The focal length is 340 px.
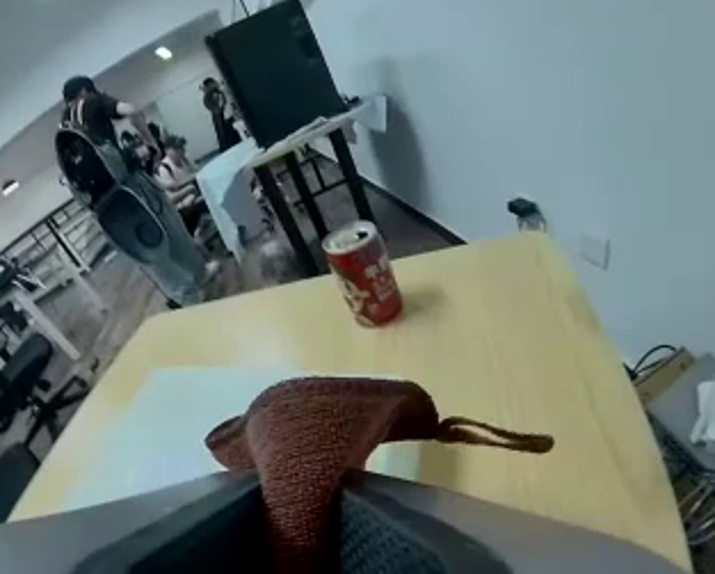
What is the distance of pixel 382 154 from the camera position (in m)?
2.08

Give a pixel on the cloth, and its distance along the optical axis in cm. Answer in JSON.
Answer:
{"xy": [316, 453], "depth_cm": 8.7}

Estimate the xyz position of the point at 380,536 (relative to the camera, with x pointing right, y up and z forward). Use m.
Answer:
(0.007, -0.059, 0.072)

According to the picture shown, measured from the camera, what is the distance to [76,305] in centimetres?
323.3

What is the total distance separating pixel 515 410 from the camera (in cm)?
22.0

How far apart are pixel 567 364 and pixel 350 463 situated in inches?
8.23

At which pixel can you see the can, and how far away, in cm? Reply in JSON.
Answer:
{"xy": [362, 275], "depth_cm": 29.9}

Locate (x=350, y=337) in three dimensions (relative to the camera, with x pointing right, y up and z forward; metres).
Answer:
(-0.006, -0.049, 0.335)

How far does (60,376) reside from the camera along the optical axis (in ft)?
6.73

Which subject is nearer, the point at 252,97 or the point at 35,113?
the point at 252,97

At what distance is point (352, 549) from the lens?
79 mm

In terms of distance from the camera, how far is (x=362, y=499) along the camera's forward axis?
7.9cm

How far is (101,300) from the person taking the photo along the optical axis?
294.0cm

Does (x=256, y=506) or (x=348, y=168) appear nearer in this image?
(x=256, y=506)

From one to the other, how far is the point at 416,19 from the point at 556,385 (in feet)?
4.30

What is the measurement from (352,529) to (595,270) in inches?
40.15

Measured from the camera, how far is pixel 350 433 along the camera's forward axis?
93 millimetres

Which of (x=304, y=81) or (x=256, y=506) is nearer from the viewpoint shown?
(x=256, y=506)

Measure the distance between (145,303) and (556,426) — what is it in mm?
3024
